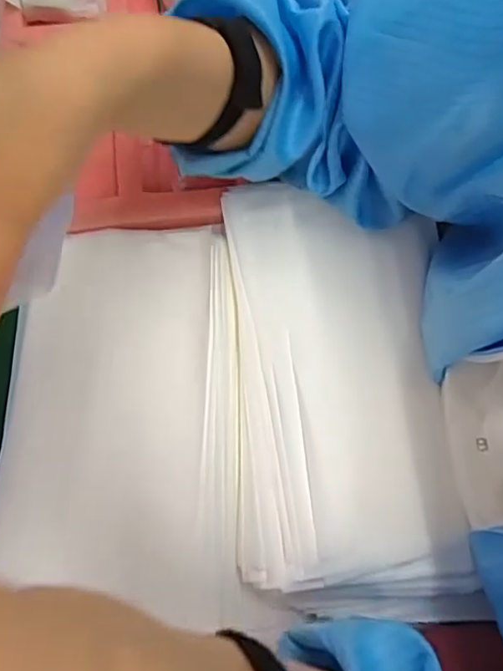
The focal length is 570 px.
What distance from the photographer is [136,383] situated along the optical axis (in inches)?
14.20

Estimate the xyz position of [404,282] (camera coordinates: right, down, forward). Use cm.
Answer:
(9.7, -3.7, 36.5)

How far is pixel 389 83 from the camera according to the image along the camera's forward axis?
251 millimetres

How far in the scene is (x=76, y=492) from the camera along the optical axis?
337 millimetres

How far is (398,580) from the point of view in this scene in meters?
0.335

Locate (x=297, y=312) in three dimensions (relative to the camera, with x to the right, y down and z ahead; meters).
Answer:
(0.029, -0.018, 0.363)

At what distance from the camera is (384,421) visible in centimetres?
34.9

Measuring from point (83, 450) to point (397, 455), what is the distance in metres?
0.177

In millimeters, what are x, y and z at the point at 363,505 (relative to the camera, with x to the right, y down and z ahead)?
(60, 87, 339)

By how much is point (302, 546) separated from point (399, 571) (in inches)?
2.02

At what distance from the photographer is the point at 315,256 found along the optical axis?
37.0cm

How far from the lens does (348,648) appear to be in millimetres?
276

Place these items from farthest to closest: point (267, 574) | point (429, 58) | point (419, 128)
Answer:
point (267, 574) → point (419, 128) → point (429, 58)

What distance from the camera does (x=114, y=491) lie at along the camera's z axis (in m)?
0.342

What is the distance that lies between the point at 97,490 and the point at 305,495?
0.115 metres

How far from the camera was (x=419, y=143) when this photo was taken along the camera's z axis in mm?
268

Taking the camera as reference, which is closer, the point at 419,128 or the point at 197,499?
the point at 419,128

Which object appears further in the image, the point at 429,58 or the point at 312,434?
the point at 312,434

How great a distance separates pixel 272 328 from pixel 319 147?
4.55 inches

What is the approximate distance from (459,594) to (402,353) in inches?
4.86

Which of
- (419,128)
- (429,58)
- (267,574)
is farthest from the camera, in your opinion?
(267,574)

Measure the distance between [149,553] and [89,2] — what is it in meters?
0.393

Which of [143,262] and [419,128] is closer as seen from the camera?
[419,128]
